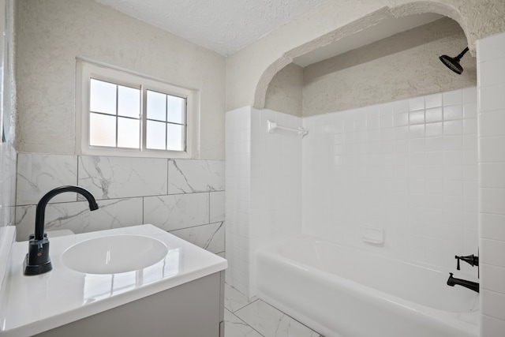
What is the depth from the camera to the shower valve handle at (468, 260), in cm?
153.0
